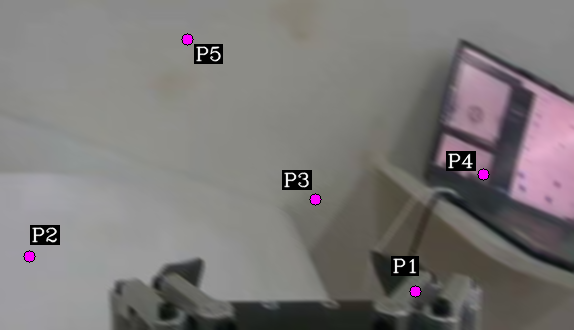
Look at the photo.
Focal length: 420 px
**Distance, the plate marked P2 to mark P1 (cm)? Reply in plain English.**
Looks like 34.2 cm.

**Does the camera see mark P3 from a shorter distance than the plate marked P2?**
No

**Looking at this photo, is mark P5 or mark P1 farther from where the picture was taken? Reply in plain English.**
Mark P5 is more distant.

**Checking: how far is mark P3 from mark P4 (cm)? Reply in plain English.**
Best guess: 30.2 cm.

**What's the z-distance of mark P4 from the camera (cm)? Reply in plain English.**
The camera is 74.1 cm from mark P4.

